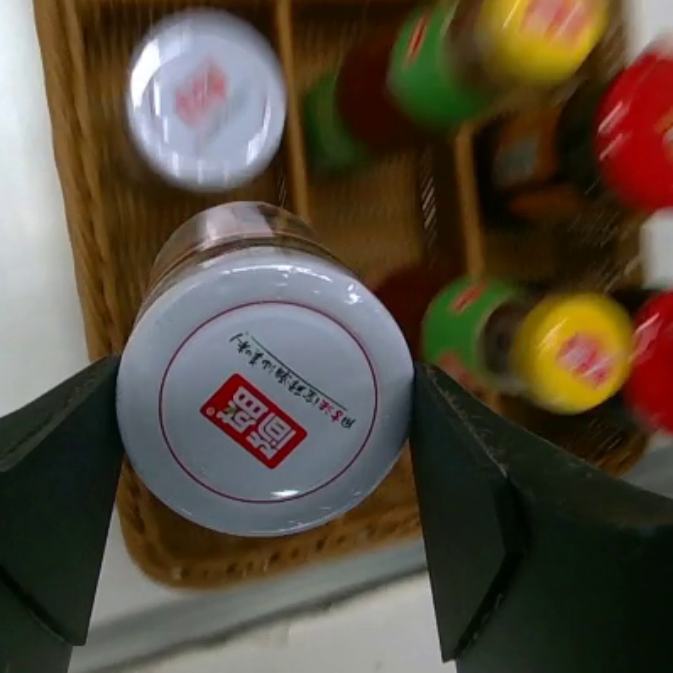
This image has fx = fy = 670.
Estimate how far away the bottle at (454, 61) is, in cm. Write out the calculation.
True size ≈ 4.3 cm
Edges: (423, 7), (484, 112)
Size in pixels = √((484 − 423)² + (112 − 7)²) = 121 px
Depth = focal length × true size / size in pixels = 670 × 4.3 / 121 = 23.8 cm
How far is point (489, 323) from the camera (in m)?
0.218
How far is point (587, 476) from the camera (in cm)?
8.3
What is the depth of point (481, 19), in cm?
18.9
